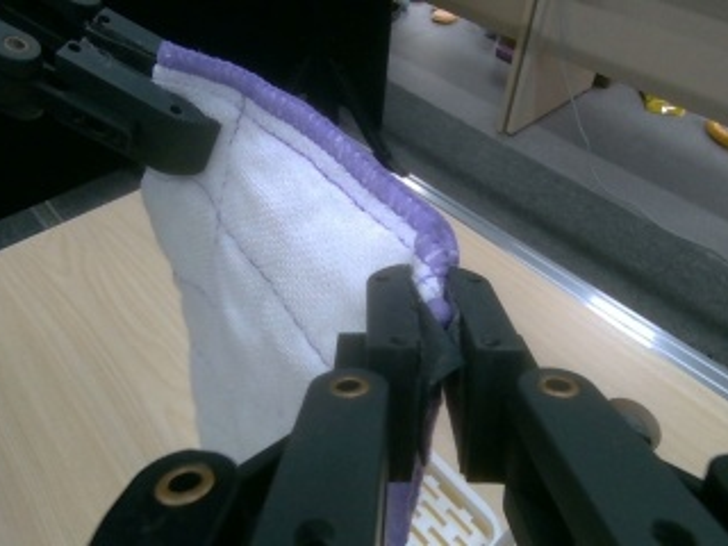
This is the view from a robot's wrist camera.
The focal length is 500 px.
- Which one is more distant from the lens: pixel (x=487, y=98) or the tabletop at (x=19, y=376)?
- Pixel (x=487, y=98).
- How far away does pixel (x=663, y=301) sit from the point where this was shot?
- About 1.27 m.
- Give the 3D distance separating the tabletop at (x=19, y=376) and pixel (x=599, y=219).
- About 1.47 m.
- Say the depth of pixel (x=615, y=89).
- About 1.99 m.
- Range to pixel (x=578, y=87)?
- About 1.90 m.
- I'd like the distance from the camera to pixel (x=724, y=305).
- About 1.26 m.
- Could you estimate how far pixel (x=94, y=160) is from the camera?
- About 1.47 m.
